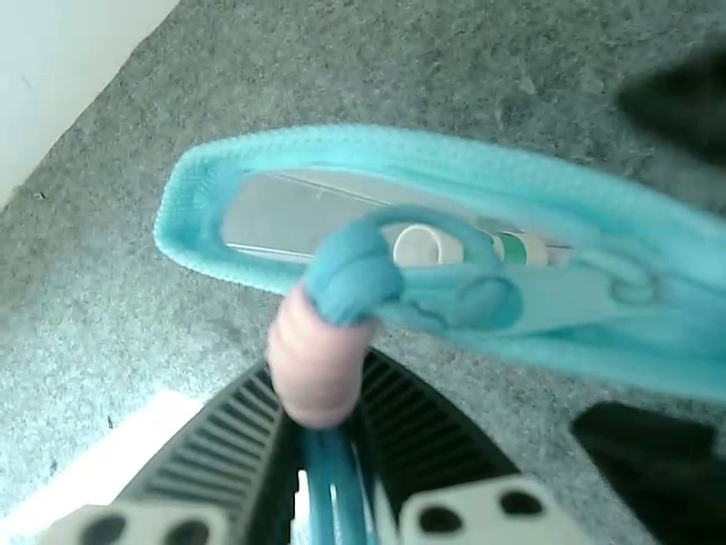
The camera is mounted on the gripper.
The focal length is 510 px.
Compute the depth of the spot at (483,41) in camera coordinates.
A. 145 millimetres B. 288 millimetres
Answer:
B. 288 millimetres
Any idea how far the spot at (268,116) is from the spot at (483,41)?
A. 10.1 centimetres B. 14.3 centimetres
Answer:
B. 14.3 centimetres
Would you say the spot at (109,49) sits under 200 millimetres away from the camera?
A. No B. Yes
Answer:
A. No
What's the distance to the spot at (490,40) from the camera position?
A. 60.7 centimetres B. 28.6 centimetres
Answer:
B. 28.6 centimetres
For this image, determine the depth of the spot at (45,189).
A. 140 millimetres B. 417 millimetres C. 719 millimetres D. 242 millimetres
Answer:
B. 417 millimetres
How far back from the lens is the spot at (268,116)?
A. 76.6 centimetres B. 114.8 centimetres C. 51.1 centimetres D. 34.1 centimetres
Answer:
D. 34.1 centimetres
